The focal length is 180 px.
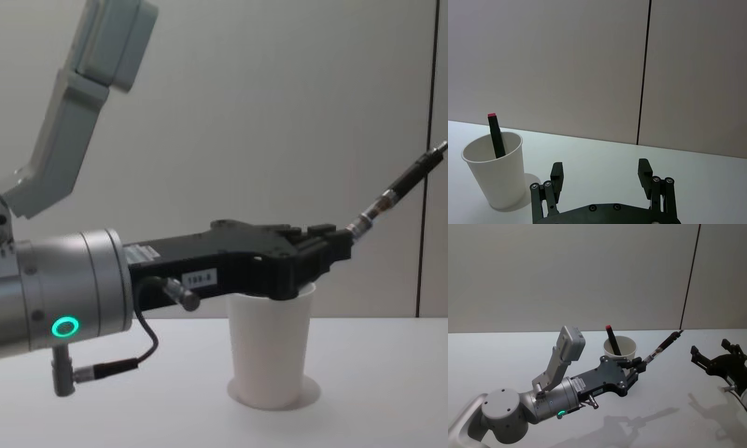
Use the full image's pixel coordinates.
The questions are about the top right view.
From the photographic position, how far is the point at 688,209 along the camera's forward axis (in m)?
0.34

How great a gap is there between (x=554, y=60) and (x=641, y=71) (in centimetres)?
21.9

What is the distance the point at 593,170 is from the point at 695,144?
0.27m

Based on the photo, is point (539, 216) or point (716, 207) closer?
point (539, 216)

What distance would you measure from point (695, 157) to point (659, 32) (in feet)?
1.04

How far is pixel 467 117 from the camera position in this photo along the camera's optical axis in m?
0.62

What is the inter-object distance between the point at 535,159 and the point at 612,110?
232 mm

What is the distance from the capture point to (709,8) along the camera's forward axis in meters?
0.35

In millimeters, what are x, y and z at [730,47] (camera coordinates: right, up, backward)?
(270, 131, -368)

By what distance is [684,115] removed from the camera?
0.45m

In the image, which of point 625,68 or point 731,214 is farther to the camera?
point 625,68

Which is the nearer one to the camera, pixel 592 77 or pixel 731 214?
pixel 731 214

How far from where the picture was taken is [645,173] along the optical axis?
150 mm

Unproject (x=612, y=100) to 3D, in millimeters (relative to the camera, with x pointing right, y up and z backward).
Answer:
(44, 32, -481)

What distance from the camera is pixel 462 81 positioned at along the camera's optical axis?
56.0 cm

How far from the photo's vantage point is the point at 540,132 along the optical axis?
577 mm

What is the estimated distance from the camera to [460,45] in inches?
20.09
